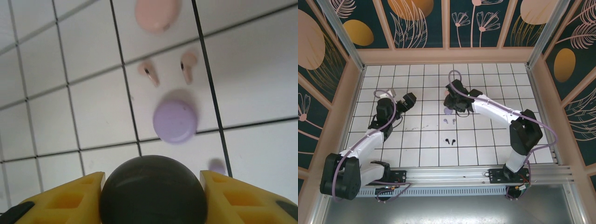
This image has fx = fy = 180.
What is the depth value of the spot at <147, 189> in cm? Just the number.
Answer:
7.5
distance the spot at <156, 170> and the black case at <153, 199>
(in cm) Just the number.
Answer:
1.2
Work out how far the black case at <153, 199> is from the camera's viewpoint. (in cm) Just the number.
Answer:
7.4
Is the distance from the camera to the spot at <47, 101> smaller than the distance from the camera to the spot at <156, 170>? Write 1 for yes and 0 for no.
Answer:
0
Tell me the distance from the viewpoint to the spot at <103, 192>. (in cm) Just the number.
Answer:
8.1
